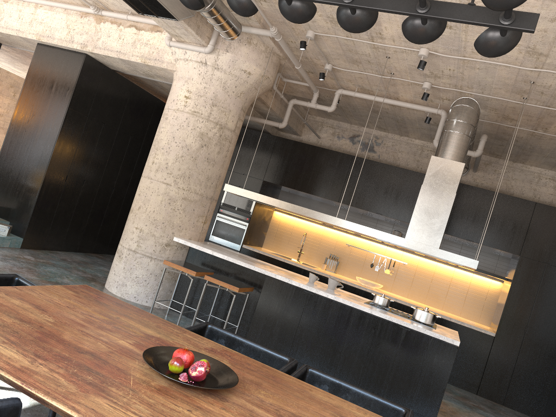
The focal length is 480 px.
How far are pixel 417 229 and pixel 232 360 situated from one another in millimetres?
3407

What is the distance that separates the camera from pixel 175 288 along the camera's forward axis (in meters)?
6.00

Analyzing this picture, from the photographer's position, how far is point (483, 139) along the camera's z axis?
21.1ft

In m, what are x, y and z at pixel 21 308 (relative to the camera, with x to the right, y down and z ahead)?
(-1.22, 0.47, 2.29)

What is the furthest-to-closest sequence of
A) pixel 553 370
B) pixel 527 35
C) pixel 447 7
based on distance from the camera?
pixel 553 370 → pixel 527 35 → pixel 447 7

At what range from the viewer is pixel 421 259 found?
8.64 metres

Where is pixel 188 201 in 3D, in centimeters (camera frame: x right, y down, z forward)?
(-116, -9, 620)

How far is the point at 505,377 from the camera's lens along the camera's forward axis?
23.2 feet

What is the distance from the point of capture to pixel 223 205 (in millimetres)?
8944

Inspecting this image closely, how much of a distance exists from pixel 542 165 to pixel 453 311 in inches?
113

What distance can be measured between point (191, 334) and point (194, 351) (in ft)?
1.48

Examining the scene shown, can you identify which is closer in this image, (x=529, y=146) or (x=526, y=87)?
(x=526, y=87)

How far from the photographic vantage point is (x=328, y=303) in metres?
5.30

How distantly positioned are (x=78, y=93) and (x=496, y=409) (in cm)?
751

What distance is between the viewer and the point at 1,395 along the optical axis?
2.94 m

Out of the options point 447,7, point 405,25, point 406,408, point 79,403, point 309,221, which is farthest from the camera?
point 309,221

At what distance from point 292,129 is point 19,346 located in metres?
7.80

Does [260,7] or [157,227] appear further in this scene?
[157,227]

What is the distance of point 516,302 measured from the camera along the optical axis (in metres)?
7.15

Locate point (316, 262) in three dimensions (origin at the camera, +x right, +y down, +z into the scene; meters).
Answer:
(0.74, 1.04, 9.26)

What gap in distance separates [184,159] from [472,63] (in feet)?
11.7

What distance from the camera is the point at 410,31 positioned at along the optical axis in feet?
6.92

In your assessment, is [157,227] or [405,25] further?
[157,227]
